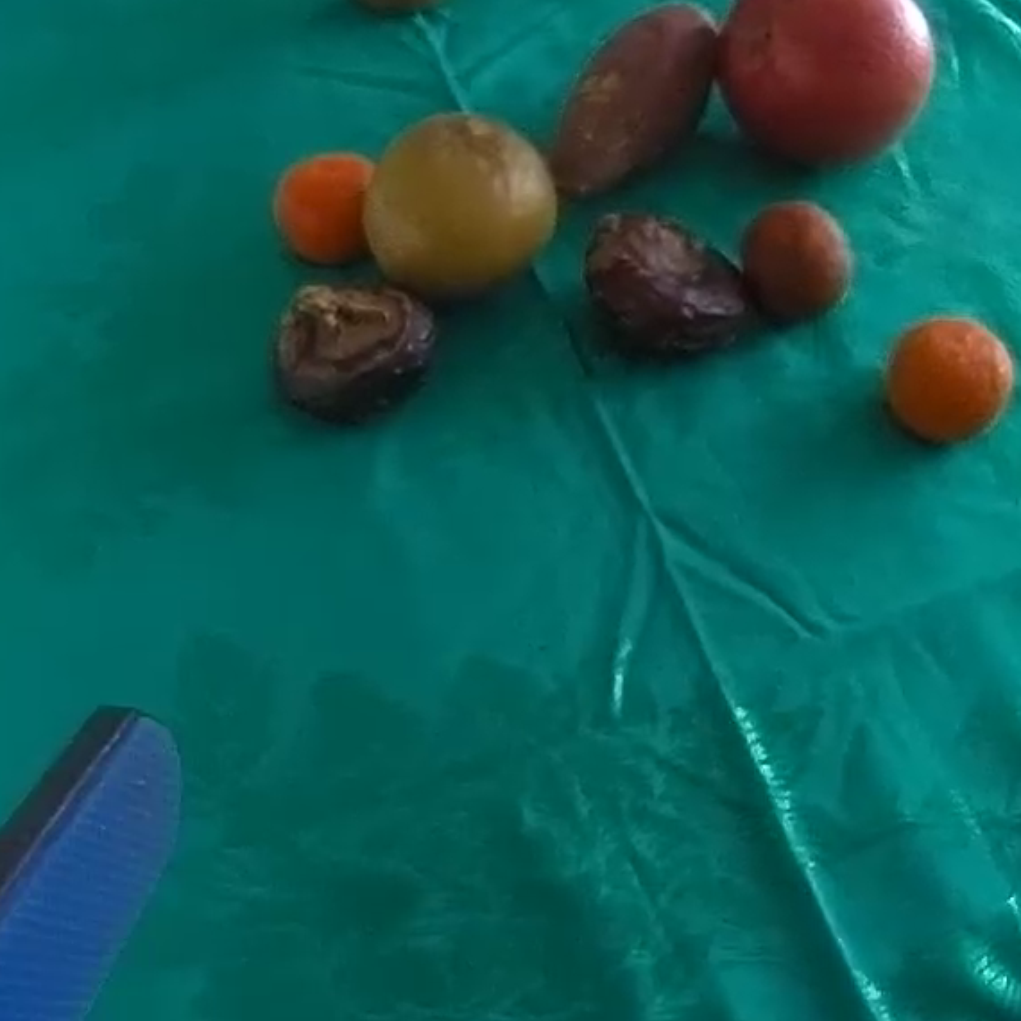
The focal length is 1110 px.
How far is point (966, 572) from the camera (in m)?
0.25
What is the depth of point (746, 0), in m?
0.33
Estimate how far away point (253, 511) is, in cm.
25.3
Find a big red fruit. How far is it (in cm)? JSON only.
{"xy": [824, 58], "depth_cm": 30.9}
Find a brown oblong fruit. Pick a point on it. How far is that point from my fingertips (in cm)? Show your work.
Where the fingertips would meet: pixel (627, 693), depth ≈ 13.1 cm
Brown oblong fruit: pixel (636, 99), depth ≈ 32.3 cm
Forward = object depth − fingertip depth = 32.3 − 13.1 = 19.2 cm
Right of the fingertips ≈ 0.2 cm
Down from the fingertips ≈ -12.6 cm
Total distance = √(forward² + right² + down²) = √(19.2² + 0.2² + (-12.6)²) = 23.0 cm
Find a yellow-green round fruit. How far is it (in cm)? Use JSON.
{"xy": [461, 206], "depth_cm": 27.4}
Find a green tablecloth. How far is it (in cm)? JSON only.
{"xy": [824, 565], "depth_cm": 24.8}
